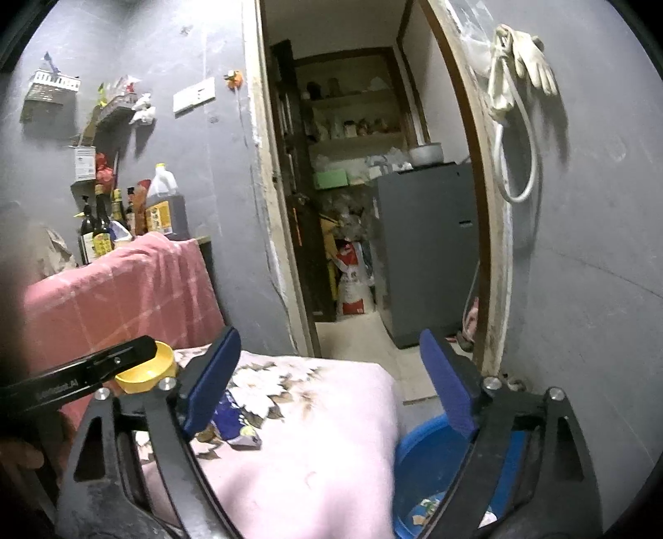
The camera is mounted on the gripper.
how far past the blue bin located at (x=419, y=469) is pixel (x=239, y=320), depth-wise
Report lengths in mm. Number only. 498
Is it more than 5000 millimeters from the camera to pixel (x=347, y=149)? No
the depth at pixel (x=523, y=380)? Report lengths in mm. Number only. 687
Pixel (x=371, y=375) is how far from the camera? Report lengths in mm. Number only. 366
Who's farther from the camera here, pixel (x=445, y=176) or pixel (x=491, y=226)? pixel (x=445, y=176)
What's the depth of pixel (x=209, y=371) in this frame? Report lengths in mm. Number only. 80
